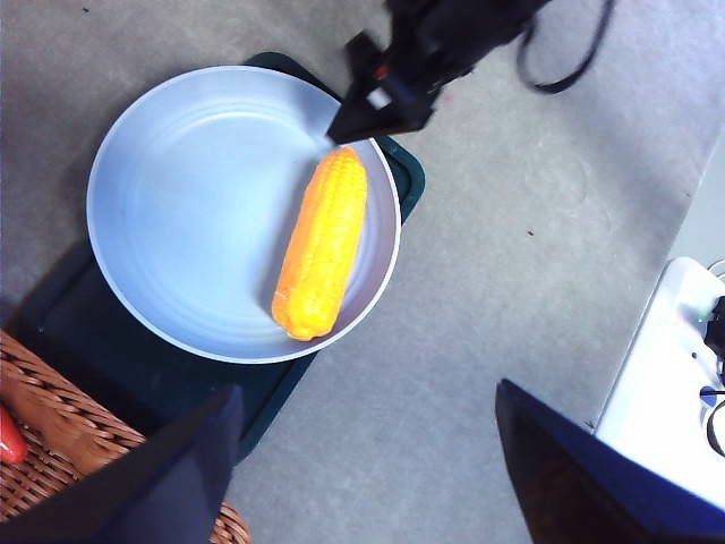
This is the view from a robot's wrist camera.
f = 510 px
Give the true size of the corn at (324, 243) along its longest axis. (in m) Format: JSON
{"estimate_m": 0.139}
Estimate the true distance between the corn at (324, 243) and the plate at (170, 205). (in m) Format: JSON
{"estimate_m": 0.110}
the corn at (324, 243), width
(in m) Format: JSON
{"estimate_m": 0.047}
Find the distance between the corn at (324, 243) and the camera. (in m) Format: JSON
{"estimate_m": 0.335}
